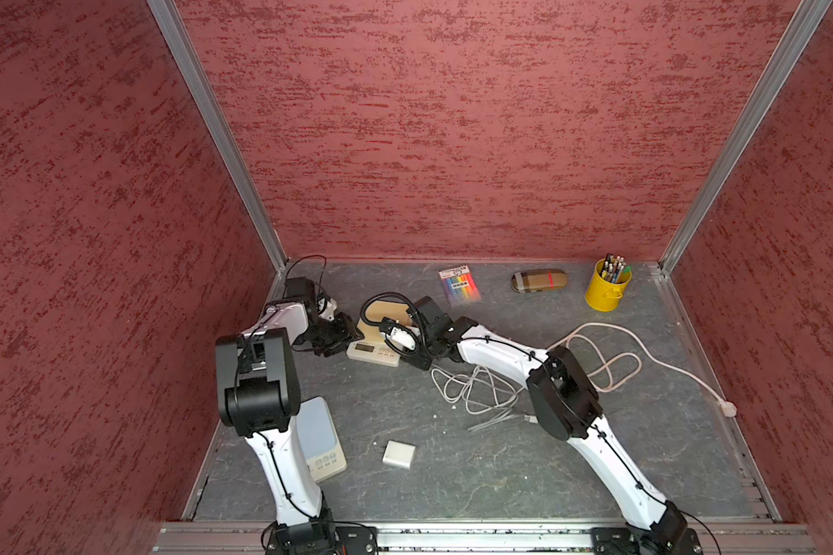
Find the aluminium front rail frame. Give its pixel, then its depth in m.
(413, 553), 0.765 m
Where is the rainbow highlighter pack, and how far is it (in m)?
(460, 285), 1.151 m
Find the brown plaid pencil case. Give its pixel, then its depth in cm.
(523, 281), 114.7 cm
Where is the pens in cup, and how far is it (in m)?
(615, 266), 0.986 m
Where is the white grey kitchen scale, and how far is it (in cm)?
(325, 444), 86.8 cm
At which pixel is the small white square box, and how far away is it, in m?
(398, 453), 0.854 m
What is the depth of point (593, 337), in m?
1.065
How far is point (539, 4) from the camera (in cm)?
74.6
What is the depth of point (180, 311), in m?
0.816
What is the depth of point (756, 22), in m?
0.779
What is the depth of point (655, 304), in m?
1.146
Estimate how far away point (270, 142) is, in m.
0.972
